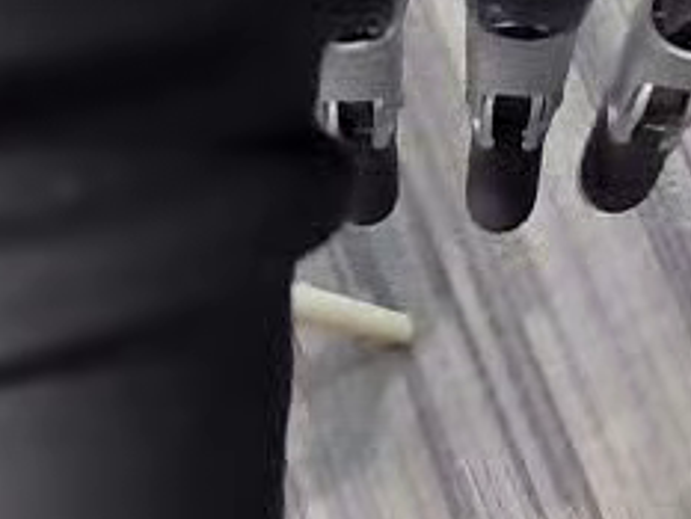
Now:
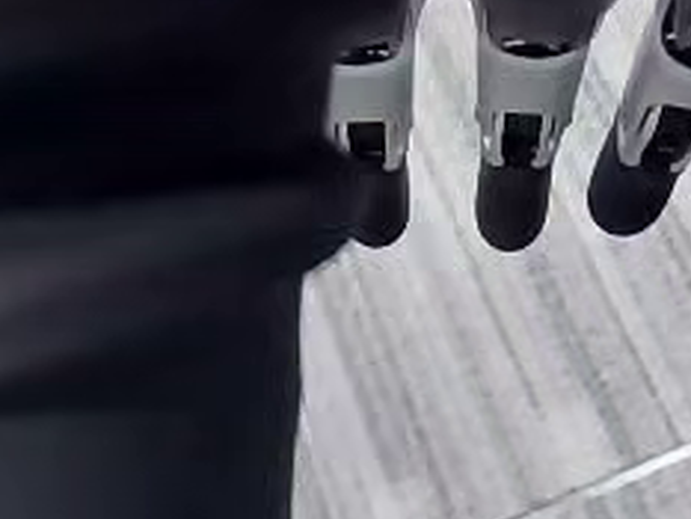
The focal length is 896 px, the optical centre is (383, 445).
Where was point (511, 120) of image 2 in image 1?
on the gripper
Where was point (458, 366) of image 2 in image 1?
out of view
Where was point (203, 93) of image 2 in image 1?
on the gripper
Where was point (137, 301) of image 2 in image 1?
on the gripper
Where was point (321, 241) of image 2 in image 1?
on the gripper
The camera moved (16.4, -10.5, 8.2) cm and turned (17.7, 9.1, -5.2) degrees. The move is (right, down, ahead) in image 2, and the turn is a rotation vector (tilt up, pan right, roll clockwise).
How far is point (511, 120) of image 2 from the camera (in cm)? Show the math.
In image 1: it moves with the camera, so can't triangulate
Depth by eye: about 15.7 cm
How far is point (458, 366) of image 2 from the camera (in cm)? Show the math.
In image 1: out of view, so can't triangulate
Depth by eye: about 57.9 cm
